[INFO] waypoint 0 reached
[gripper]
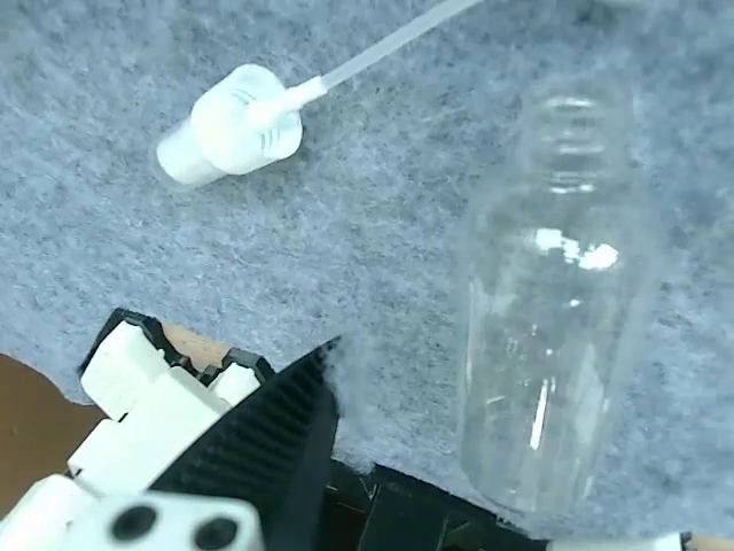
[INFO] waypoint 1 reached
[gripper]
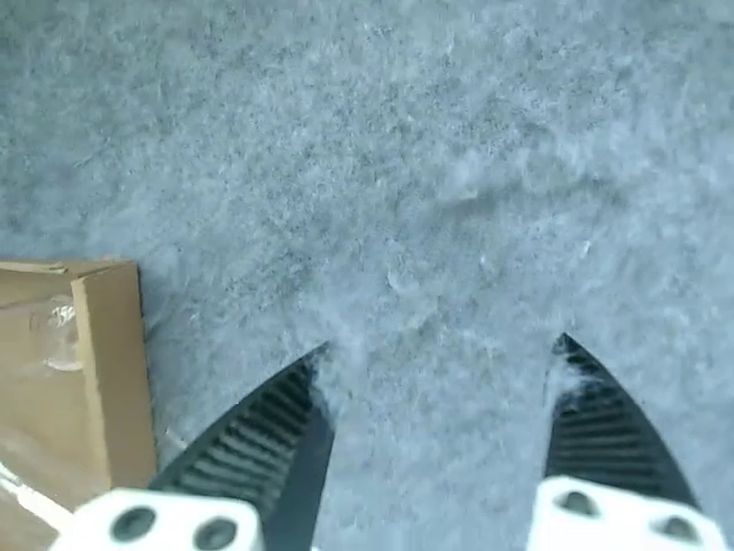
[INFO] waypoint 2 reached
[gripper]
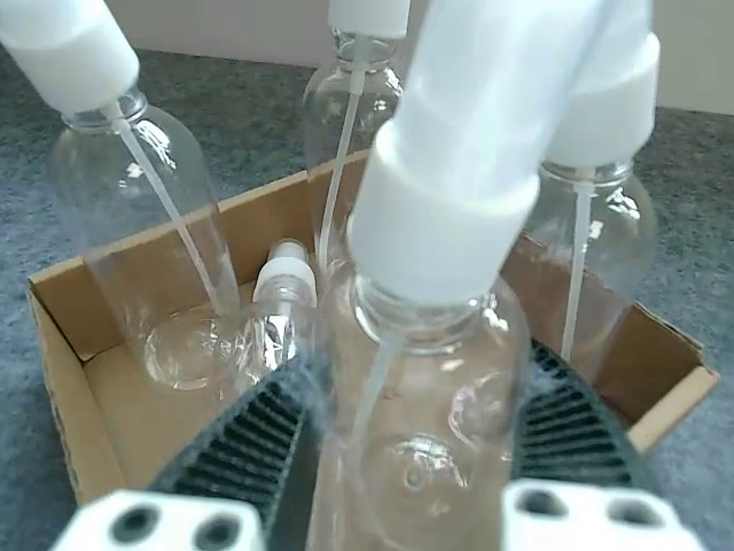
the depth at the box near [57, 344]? That's 17.1 centimetres.
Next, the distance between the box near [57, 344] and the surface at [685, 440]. Roughly 21.0 centimetres.
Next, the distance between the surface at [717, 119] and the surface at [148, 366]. 35.6 centimetres
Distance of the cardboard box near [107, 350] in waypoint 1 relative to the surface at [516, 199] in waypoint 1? It comes to 17.6 centimetres.
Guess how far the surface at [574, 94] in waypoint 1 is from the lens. Roughly 20.2 centimetres.
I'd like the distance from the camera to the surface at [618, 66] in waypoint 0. 10.3 centimetres from the camera.
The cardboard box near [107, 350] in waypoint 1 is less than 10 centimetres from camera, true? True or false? false
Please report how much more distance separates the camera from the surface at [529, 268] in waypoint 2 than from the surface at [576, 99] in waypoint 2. It's 2.9 centimetres deeper.
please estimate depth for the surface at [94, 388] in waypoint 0 About 25.2 centimetres from the camera.
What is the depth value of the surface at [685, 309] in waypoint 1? It's about 21.4 centimetres away.
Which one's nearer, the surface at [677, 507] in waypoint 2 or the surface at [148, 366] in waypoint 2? The surface at [677, 507] in waypoint 2 is nearer.
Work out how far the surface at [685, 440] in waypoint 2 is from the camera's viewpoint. It's about 17.3 centimetres away.
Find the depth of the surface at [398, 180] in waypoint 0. Its depth is about 13.7 centimetres.
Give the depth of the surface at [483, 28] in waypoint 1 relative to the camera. It's roughly 20.0 centimetres from the lens.
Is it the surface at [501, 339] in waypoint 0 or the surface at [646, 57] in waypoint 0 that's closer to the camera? The surface at [646, 57] in waypoint 0 is closest.
